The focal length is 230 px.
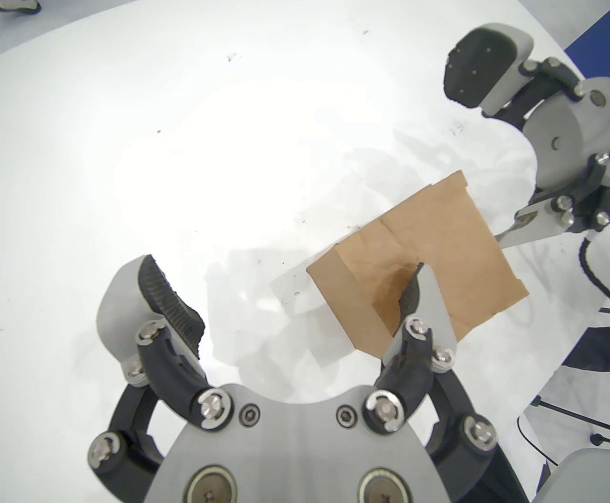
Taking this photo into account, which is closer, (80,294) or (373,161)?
(80,294)

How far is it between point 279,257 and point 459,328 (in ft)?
0.438

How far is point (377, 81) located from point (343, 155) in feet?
0.378

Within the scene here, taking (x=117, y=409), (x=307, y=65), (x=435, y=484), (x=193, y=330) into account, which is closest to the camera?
(x=435, y=484)

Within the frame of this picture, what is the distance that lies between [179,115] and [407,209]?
21.6 cm

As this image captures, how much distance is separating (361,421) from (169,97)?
11.03 inches

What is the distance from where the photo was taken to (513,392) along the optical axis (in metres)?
0.204

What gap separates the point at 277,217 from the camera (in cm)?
20.2

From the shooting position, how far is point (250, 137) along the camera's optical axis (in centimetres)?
21.3

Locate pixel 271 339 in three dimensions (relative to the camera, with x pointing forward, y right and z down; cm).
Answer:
(18.1, -1.9, 6.6)

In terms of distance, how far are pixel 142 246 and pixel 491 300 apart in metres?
0.240

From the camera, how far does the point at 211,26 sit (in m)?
0.232

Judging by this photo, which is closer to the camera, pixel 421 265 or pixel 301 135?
pixel 421 265

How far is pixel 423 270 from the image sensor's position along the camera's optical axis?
0.105 meters

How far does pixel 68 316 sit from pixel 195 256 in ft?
0.336

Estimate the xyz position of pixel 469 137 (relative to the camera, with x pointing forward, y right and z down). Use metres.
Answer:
(0.261, 0.208, -0.142)

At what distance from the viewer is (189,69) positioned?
0.217 metres

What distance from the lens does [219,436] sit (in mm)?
52

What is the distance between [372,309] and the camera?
0.121 meters

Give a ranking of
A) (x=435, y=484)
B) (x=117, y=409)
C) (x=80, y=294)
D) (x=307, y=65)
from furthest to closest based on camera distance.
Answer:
(x=307, y=65) → (x=80, y=294) → (x=117, y=409) → (x=435, y=484)

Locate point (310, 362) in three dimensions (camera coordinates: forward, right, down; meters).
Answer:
(0.182, 0.012, 0.085)

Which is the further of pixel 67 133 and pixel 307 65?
pixel 307 65

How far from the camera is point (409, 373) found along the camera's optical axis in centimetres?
6.8
